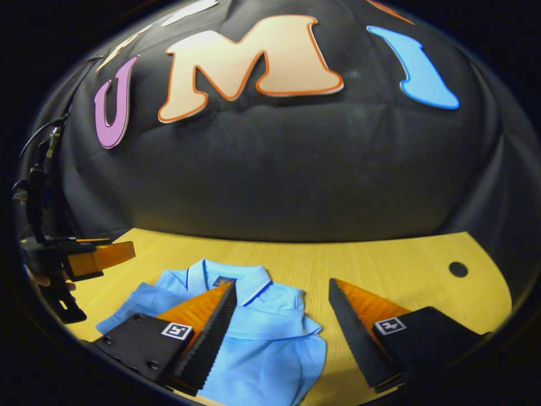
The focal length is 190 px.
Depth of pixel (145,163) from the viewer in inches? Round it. It's 14 inches away.
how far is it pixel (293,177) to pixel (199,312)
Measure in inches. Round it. I'd say 11 inches.
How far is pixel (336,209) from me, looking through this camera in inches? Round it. I'd say 13 inches.
